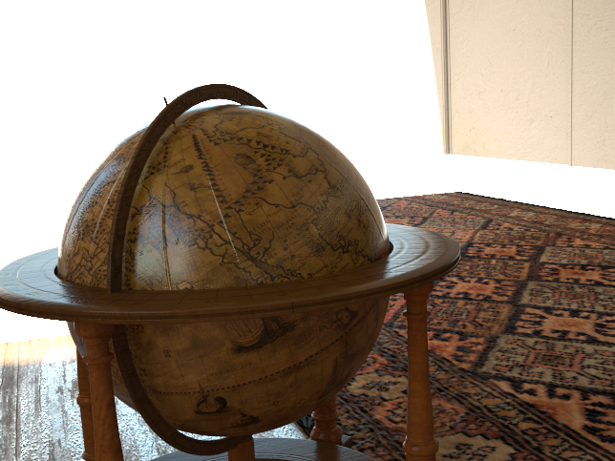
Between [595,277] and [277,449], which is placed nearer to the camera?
[277,449]

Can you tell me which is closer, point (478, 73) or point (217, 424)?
point (217, 424)

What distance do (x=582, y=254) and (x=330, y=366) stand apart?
210 inches

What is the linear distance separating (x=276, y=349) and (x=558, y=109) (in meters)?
14.3

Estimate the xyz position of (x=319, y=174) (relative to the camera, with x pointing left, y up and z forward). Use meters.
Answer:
(-0.03, 0.14, 2.07)

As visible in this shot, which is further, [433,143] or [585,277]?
[433,143]

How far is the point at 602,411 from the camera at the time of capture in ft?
11.6

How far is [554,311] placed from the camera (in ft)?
17.1

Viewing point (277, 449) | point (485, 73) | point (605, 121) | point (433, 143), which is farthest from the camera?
point (433, 143)

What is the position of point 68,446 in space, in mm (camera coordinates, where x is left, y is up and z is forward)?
(1023, -923, 3569)

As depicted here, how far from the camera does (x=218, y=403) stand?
6.62 feet

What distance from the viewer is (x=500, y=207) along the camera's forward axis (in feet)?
32.8

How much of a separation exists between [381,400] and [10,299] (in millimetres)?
2254

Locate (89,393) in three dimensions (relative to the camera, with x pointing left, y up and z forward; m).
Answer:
(0.69, -0.51, 2.64)

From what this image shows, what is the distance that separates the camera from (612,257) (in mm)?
6754

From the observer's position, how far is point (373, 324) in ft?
7.12

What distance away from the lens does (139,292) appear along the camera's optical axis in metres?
1.89

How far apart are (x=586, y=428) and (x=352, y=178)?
1838mm

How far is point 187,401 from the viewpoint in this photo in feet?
6.63

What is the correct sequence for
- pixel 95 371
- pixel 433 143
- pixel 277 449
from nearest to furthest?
pixel 95 371 < pixel 277 449 < pixel 433 143

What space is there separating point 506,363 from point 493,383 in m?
0.32

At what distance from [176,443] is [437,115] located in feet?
59.4

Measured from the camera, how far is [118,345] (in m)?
1.93
